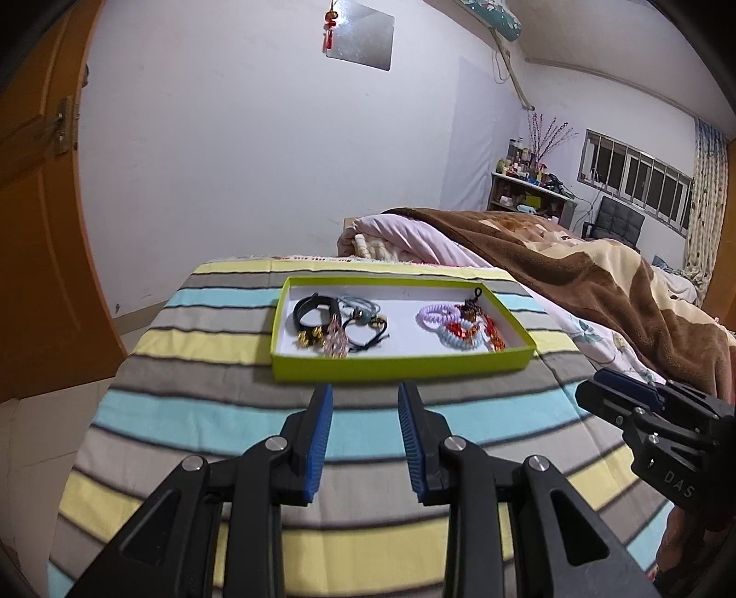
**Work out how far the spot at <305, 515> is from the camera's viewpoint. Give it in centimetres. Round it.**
Looks like 15 centimetres.

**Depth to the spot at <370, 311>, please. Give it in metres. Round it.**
0.35 metres, roughly.

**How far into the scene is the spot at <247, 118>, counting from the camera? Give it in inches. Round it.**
Estimated at 35 inches.

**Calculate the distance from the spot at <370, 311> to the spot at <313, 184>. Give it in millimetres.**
roughly 1136 millimetres

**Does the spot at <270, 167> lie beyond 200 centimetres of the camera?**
No

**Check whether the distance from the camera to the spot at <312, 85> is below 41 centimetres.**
No

